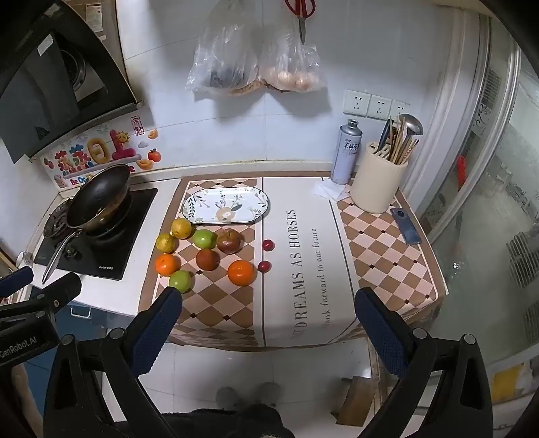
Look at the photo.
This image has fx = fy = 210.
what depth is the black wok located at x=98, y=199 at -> The depth is 0.616 m.
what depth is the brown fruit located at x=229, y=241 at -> The depth is 0.520 m.
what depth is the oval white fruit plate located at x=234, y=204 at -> The depth is 0.664 m.
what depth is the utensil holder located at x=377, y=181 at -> The depth is 0.553 m.
